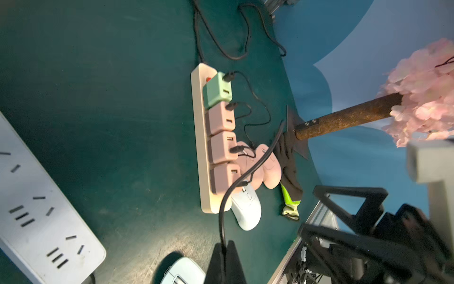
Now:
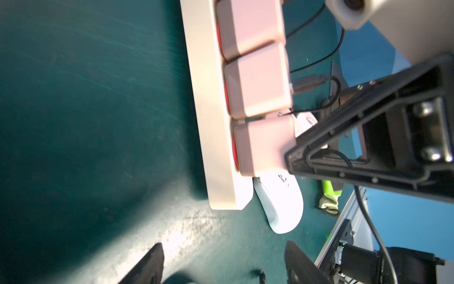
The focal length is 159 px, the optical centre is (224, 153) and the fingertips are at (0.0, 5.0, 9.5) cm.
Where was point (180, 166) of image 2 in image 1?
[178, 185]
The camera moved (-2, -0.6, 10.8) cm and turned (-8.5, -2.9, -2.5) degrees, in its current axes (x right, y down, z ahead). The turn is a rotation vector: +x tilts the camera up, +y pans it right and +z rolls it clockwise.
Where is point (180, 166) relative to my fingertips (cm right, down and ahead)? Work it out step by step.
In image 1: (178, 185)
Lens distortion: small
Corrected for the turn = (178, 185) rotated by (8.5, 2.9, 2.5) degrees = (187, 159)
Shift in x = 187 - 180 = 7 px, too small to triangulate
Depth: about 14.7 cm
Right of the camera = (x - centre x) * depth / focal length = (180 - 224) * 14.7 / 159 = -4.1 cm
Down from the camera = (y - centre y) * depth / focal length = (166 - 153) * 14.7 / 159 = 1.2 cm
Offset = (right, down, depth) - fingertips = (-4.1, 1.2, 14.7) - (0.0, 5.0, 9.5) = (-4.1, -3.8, 5.2) cm
Is that point where the fingertips would close? no
